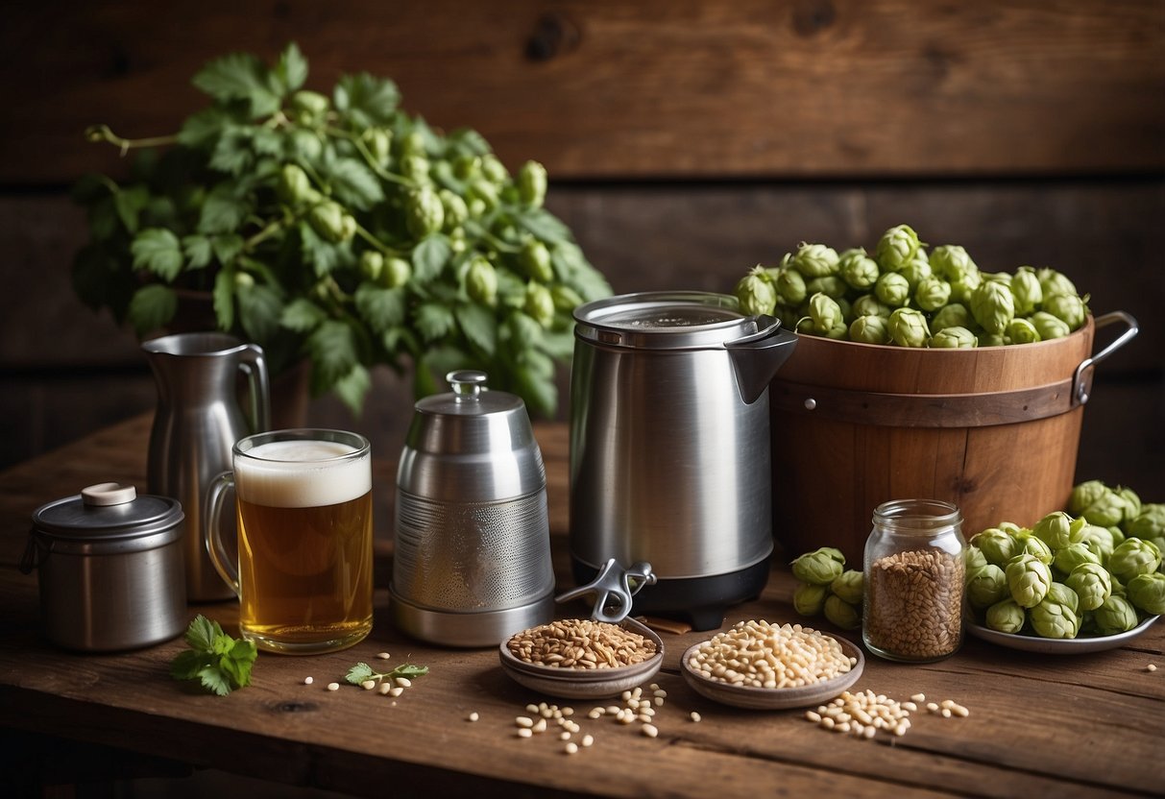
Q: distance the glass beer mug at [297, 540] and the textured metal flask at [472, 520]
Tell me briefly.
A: I'd say 11.7 cm.
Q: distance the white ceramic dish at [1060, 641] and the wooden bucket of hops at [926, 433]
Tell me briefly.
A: I'd say 17.4 cm.
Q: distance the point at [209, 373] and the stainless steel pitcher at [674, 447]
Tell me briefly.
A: I'd say 33.9 cm.
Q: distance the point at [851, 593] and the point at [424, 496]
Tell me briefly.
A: I'd say 30.0 cm.
